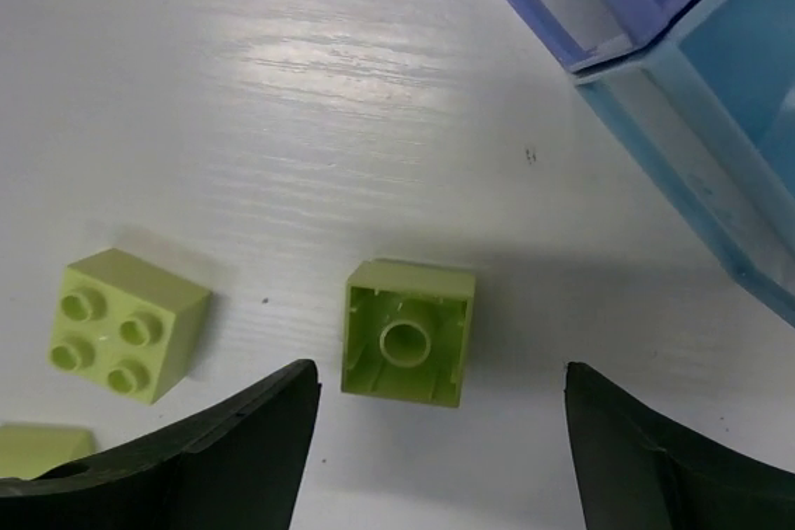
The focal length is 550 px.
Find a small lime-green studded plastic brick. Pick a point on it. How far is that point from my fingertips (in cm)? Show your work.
Where the fingertips would meet: pixel (439, 375), depth: about 14.9 cm
Small lime-green studded plastic brick: pixel (129, 316), depth: about 14.2 cm
Forward = object depth - fingertip depth = 14.2 - 14.9 = -0.7 cm
Right of the fingertips: about -8.1 cm
Down from the fingertips: about -1.6 cm
Total distance = sqrt(forward^2 + right^2 + down^2) = sqrt((-0.7)^2 + (-8.1)^2 + (-1.6)^2) = 8.3 cm
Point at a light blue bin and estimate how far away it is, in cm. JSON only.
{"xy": [759, 115], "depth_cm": 13.4}
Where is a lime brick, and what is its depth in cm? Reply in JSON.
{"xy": [32, 449], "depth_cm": 17.5}
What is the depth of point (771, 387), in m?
0.161
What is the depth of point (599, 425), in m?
0.111
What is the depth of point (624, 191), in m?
0.144
